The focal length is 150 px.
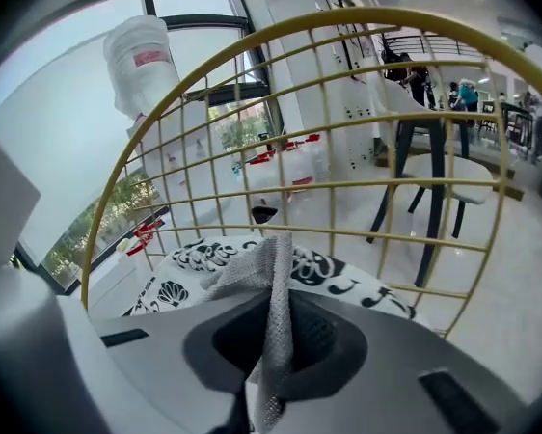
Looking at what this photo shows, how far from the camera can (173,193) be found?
0.50m

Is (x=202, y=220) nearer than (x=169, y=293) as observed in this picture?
No

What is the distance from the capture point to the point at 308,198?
1144mm

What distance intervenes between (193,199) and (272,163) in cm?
78.0

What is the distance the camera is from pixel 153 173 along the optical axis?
1.390ft

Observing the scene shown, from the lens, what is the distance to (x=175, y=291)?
170mm

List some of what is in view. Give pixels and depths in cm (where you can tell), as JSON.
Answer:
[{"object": "seat", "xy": [184, 257], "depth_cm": 15.9}, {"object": "cloth", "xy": [265, 278]}]

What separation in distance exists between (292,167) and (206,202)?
0.66 meters

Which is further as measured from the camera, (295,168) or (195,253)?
(295,168)

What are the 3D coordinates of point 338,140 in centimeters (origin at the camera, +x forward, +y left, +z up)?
(106.6, -56.1, 64.7)

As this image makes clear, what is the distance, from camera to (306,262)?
11.0 centimetres

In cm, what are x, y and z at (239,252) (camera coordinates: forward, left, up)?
(14.3, 3.1, -3.5)

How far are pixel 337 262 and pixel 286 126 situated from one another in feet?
5.25

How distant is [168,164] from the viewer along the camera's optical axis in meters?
0.45

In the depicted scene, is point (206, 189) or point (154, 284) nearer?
point (154, 284)

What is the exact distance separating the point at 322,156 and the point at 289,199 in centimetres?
49.0

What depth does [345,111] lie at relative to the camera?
90.4cm

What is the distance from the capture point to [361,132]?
1158 mm
